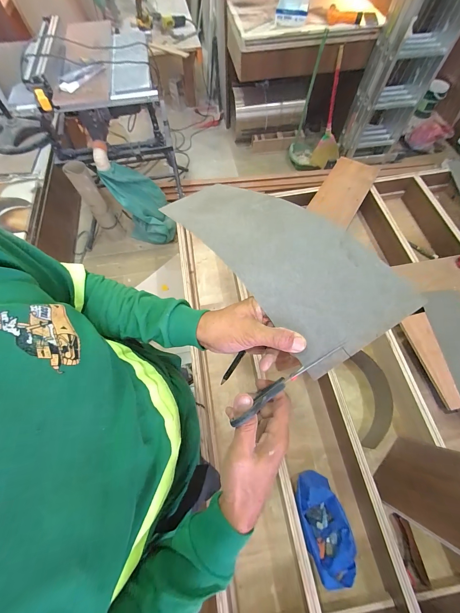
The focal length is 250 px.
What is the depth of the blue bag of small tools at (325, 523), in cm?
91.8
